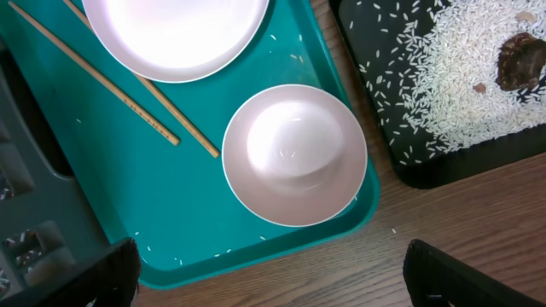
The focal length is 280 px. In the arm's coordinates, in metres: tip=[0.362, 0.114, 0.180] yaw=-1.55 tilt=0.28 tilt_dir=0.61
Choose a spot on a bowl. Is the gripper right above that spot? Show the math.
Bowl: pixel (294, 153)
Going straight down, the gripper lands at: (300, 152)
Gap right in the picture ≈ -0.006 m
Gap up in the picture ≈ -0.002 m
Picture right, in the arm's axes = (cos(yaw), sin(yaw)) = (cos(-1.55), sin(-1.55)) = (0.021, -1.000)
Picture up, in the arm's axes = (-sin(yaw), cos(yaw)) = (1.000, 0.021)
Move = gap right × picture right + gap up × picture up = -0.006 × (0.021, -1.000) + (-0.002) × (1.000, 0.021) = (-0.002, 0.006) m
New position = tip + move = (0.362, 0.114) + (-0.002, 0.006) = (0.360, 0.120) m
Distance to move = √((-0.002)² + 0.006²) = 0.006 m
Lined up (within 0.02 m)? 0.006 < 0.02, so yes
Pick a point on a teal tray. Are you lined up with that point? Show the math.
Teal tray: pixel (164, 201)
Going straight down, the gripper lands at: (300, 152)
Gap right in the picture ≈ -0.153 m
Gap up in the picture ≈ -0.065 m
Picture right, in the arm's axes = (cos(yaw), sin(yaw)) = (cos(-1.55), sin(-1.55)) = (0.021, -1.000)
Picture up, in the arm's axes = (-sin(yaw), cos(yaw)) = (1.000, 0.021)
Move = gap right × picture right + gap up × picture up = -0.153 × (0.021, -1.000) + (-0.065) × (1.000, 0.021) = (-0.068, 0.152) m
New position = tip + move = (0.362, 0.114) + (-0.068, 0.152) = (0.294, 0.266) m
Distance to move = √((-0.068)² + 0.152²) = 0.167 m
Lined up (within 0.02 m)? 0.167 ≥ 0.02, so no
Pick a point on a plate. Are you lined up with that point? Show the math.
Plate: pixel (175, 39)
Going straight down, the gripper lands at: (300, 152)
Gap right in the picture ≈ -0.128 m
Gap up in the picture ≈ 0.109 m
Picture right, in the arm's axes = (cos(yaw), sin(yaw)) = (cos(-1.55), sin(-1.55)) = (0.021, -1.000)
Picture up, in the arm's axes = (-sin(yaw), cos(yaw)) = (1.000, 0.021)
Move = gap right × picture right + gap up × picture up = -0.128 × (0.021, -1.000) + 0.109 × (1.000, 0.021) = (0.106, 0.130) m
New position = tip + move = (0.362, 0.114) + (0.106, 0.130) = (0.468, 0.244) m
Distance to move = √(0.106² + 0.130²) = 0.168 m
Lined up (within 0.02 m)? 0.168 ≥ 0.02, so no
